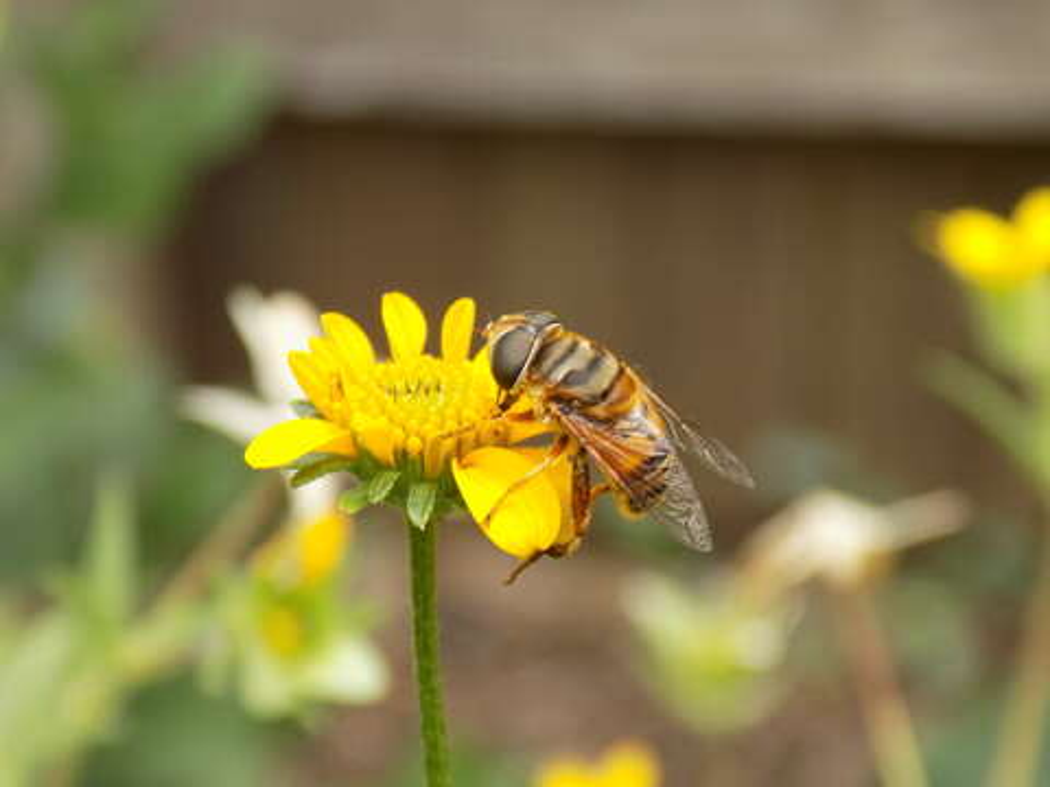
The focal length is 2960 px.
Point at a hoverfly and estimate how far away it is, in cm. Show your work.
Pixel: (604, 427)
Endpoints: (488, 324), (709, 525)
Size in the image = sqrt((709 - 488)^2 + (525 - 324)^2) = 299 px
True size: about 1.6 cm
Depth = focal length * true size / size in the image = 2960 * 1.6 / 299 = 15.8 cm
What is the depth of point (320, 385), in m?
0.144
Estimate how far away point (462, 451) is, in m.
0.145
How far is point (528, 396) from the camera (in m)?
0.151
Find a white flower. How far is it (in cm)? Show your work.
Pixel: (267, 379)
Endpoints: (254, 289), (294, 519)
Size in the image = sqrt((294 - 254)^2 + (519 - 289)^2) = 233 px
True size: about 1.7 cm
Depth = focal length * true size / size in the image = 2960 * 1.7 / 233 = 21.6 cm
